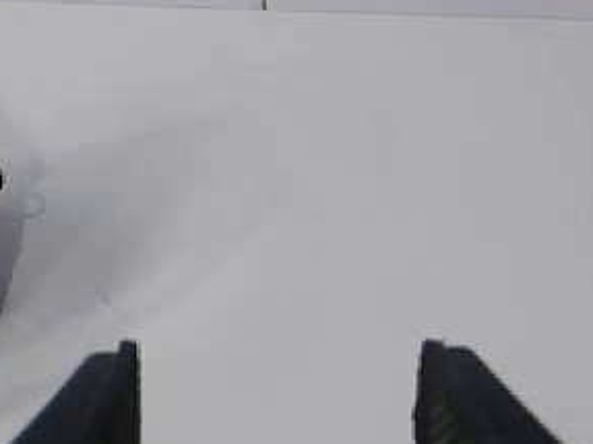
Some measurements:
quick q: the spot at (63, 69) under 10 inches from the cam? (Y/N)
=> N
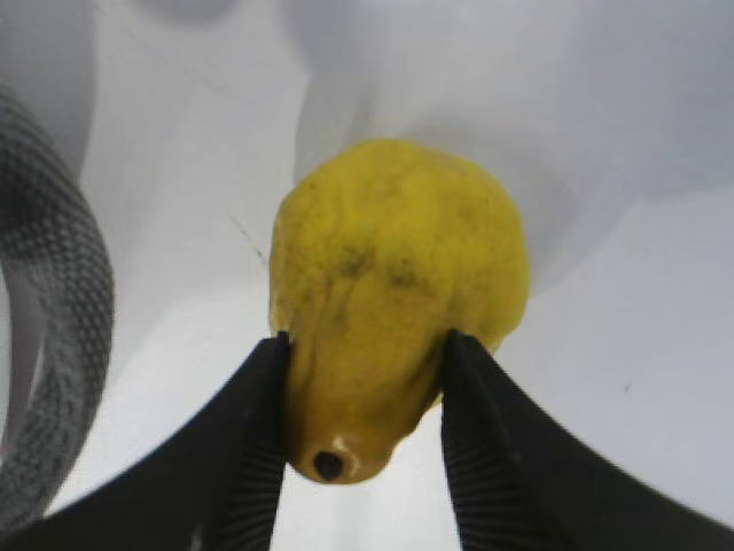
quick q: the spot at (485, 168) under 3 inches from the cam? (Y/N)
=> N
